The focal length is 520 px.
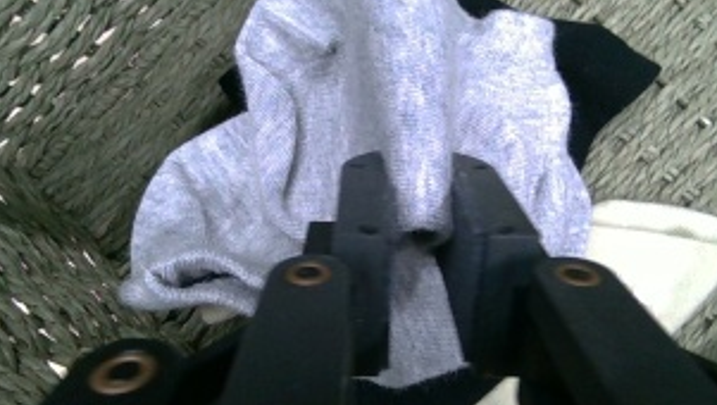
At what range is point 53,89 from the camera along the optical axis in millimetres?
163

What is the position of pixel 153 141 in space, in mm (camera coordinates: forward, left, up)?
(187, 73, 22)

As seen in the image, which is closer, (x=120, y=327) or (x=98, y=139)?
(x=120, y=327)

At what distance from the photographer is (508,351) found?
0.08 meters

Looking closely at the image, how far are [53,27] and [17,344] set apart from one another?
0.09 metres

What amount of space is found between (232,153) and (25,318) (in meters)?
0.06

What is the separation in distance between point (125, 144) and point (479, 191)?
14.1cm

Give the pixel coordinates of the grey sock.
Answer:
(387,67)

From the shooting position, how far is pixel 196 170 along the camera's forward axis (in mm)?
141

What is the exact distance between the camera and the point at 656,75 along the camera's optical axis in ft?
0.51

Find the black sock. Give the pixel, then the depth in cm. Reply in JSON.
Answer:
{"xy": [603, 67], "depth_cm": 15.8}

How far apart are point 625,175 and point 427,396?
104mm

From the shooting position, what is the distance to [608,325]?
6.2cm

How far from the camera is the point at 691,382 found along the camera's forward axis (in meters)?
0.05

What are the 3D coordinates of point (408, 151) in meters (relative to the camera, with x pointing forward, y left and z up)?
(0.101, -0.010, 0.010)

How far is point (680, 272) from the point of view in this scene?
0.525ft

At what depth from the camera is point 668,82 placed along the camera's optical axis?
17.8 cm

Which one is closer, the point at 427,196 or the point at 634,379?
the point at 634,379

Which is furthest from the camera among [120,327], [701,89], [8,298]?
[701,89]
